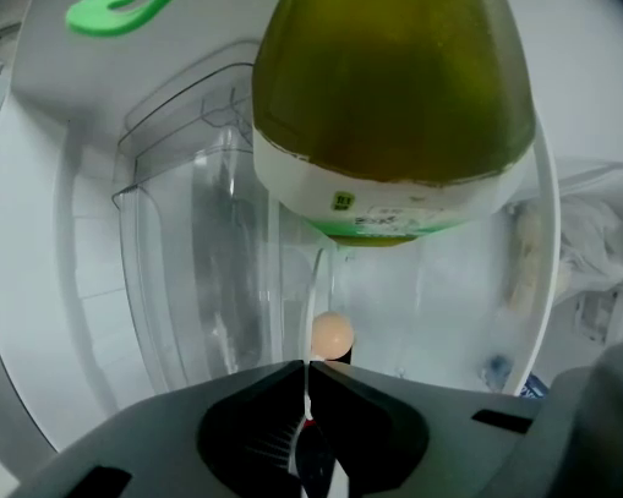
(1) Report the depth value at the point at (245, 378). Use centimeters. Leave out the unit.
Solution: 7.1
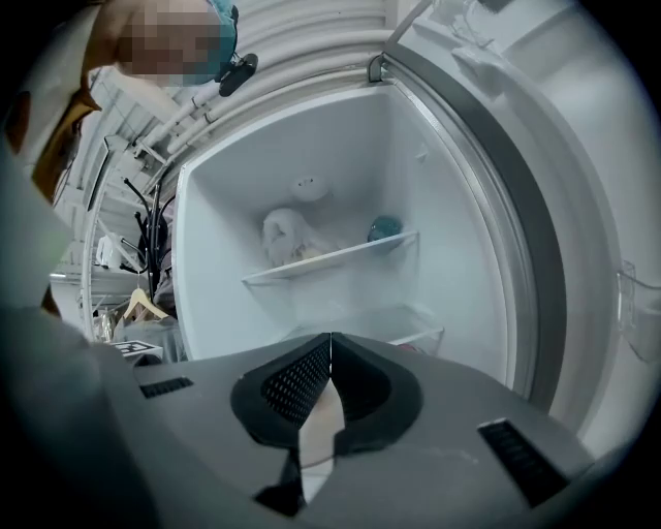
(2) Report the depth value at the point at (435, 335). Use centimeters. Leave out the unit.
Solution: 29.6
